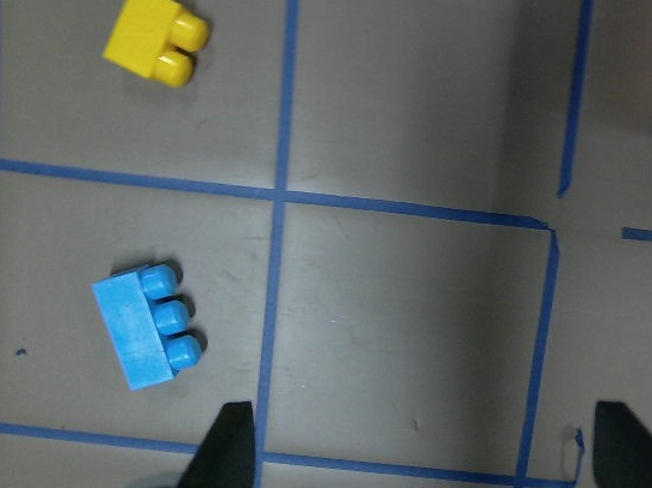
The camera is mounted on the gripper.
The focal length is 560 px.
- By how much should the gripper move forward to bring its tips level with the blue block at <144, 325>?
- 287 mm
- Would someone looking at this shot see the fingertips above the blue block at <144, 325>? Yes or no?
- no
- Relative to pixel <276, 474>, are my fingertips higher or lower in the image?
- higher
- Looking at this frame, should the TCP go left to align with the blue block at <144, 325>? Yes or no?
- yes
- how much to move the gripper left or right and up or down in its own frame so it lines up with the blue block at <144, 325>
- 210 mm left, then 69 mm down
